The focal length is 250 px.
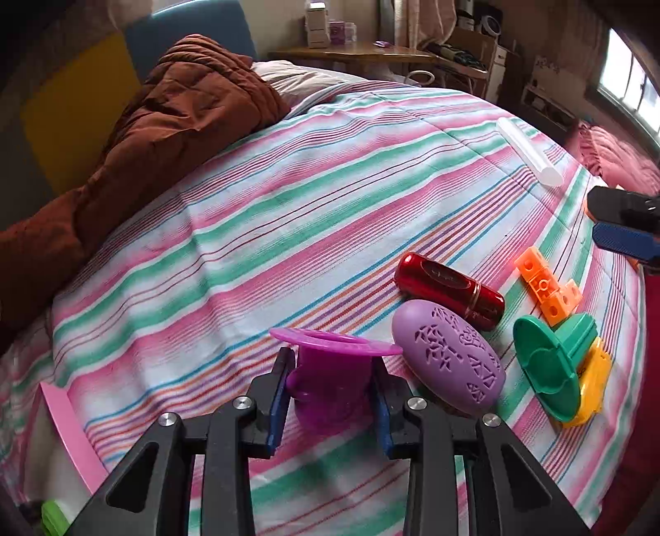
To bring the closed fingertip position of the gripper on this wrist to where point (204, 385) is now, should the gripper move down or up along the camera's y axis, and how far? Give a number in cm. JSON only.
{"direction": "down", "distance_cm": 2.2}

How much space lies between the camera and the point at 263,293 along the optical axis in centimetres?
15.8

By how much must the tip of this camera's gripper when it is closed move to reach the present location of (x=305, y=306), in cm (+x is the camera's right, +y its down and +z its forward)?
(-1.4, -2.3, 2.3)

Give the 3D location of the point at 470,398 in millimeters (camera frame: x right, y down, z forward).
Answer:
(70, 54, 102)

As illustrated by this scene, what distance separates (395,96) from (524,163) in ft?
0.781

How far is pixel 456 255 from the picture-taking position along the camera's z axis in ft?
0.555

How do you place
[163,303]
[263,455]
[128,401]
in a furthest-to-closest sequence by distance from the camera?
1. [163,303]
2. [128,401]
3. [263,455]

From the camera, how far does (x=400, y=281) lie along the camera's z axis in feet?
0.482

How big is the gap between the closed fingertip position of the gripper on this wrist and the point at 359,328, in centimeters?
2.6

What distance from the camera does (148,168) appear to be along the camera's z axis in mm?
190

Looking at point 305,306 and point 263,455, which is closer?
point 263,455

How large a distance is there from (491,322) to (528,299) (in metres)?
0.059

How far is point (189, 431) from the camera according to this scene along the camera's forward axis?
6.3 centimetres

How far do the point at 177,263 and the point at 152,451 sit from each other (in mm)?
156

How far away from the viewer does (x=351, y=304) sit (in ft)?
0.502

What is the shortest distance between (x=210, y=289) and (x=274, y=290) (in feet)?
0.151

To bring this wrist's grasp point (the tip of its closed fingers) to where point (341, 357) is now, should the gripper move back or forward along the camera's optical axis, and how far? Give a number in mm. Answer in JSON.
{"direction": "back", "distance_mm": 40}

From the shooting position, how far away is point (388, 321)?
0.481 ft

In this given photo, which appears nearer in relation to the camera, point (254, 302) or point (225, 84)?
point (254, 302)

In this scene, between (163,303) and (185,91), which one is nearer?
(163,303)

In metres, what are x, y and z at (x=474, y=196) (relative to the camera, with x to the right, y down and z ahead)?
(0.141, -0.088, 0.203)

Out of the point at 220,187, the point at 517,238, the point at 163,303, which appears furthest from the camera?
the point at 220,187

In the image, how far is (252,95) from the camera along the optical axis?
25.2cm

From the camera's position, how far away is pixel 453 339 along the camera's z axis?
11.3 cm

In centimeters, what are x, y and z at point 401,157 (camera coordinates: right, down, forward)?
(7.6, -13.5, 23.1)

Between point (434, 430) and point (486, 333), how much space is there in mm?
104

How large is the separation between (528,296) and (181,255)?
0.890 feet
